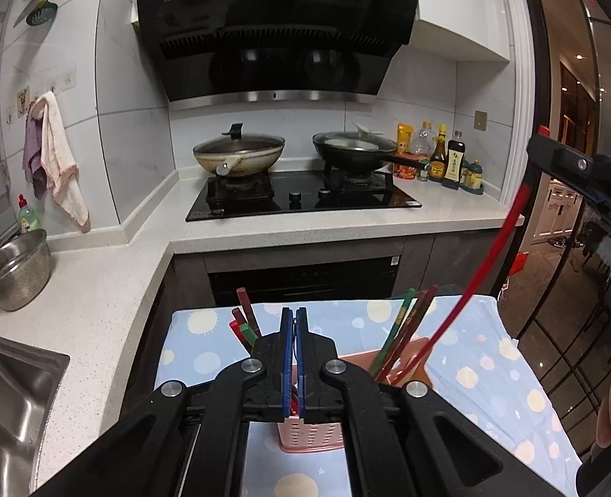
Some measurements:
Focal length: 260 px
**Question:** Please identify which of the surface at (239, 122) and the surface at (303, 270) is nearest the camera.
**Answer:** the surface at (303, 270)

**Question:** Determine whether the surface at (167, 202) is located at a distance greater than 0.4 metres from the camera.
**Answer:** yes

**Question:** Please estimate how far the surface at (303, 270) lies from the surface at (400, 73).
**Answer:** 1.051 metres

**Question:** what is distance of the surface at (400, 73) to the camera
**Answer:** 0.986 metres

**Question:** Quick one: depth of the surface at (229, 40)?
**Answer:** 0.643 metres

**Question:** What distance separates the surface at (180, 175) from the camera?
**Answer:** 1.062 metres

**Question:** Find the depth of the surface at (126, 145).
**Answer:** 0.579 metres

